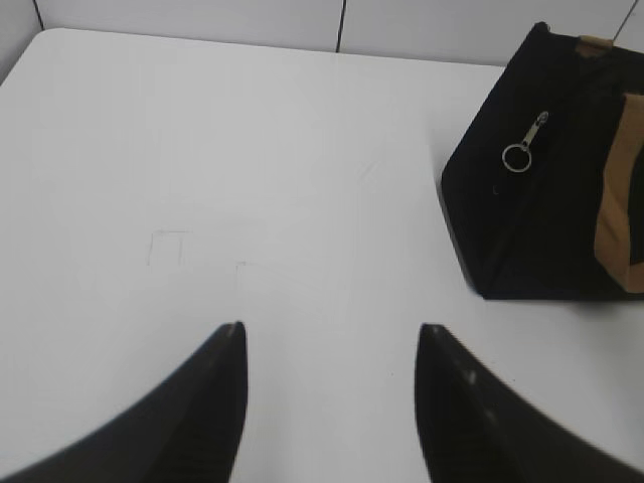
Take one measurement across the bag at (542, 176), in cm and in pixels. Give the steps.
Actual span ≈ 22.1 cm
Edges: (542, 23), (542, 298)
Span in the image = 298 - 23 = 275 px
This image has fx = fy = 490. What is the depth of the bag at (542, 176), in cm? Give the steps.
Distance from the camera = focal length * actual span / span in the image = 490 * 22.1 / 275 = 39.4 cm
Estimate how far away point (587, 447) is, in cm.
7.1
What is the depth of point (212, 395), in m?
0.09
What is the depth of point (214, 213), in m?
0.47
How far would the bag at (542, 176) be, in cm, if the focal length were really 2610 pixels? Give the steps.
Distance from the camera = focal length * actual span / span in the image = 2610 * 22.1 / 275 = 209.7 cm
